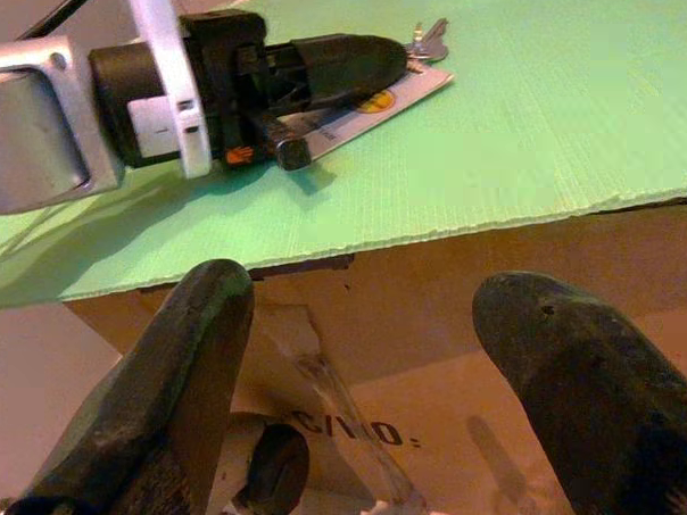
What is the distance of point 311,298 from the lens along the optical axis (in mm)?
290

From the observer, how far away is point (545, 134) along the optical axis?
16.6cm

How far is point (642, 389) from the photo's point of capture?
0.062 m

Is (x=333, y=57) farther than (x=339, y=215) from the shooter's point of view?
Yes

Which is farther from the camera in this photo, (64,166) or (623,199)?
(64,166)

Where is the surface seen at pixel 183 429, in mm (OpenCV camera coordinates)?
(-22, 23, 62)

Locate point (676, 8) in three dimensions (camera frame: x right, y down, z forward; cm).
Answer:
(13.8, -10.3, 19.4)

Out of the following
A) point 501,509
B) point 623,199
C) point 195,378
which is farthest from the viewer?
point 501,509

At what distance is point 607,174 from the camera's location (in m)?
0.143

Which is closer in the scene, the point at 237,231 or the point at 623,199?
the point at 623,199

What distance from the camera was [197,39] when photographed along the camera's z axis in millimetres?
180

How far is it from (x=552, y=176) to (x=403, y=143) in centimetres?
6.3

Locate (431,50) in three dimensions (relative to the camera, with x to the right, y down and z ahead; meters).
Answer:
(0.046, -0.108, 0.240)

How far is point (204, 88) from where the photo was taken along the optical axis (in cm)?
18.8

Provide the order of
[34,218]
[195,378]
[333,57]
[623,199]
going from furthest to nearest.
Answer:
[34,218]
[333,57]
[623,199]
[195,378]

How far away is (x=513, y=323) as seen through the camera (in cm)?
9.0

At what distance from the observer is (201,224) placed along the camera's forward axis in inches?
7.67

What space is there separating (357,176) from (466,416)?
24.1cm

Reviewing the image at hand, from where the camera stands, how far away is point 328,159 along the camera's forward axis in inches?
7.87

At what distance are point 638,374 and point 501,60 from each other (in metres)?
0.187

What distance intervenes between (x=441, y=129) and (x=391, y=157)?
2.4 cm

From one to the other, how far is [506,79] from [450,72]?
0.029m

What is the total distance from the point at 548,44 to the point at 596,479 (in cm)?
19.8
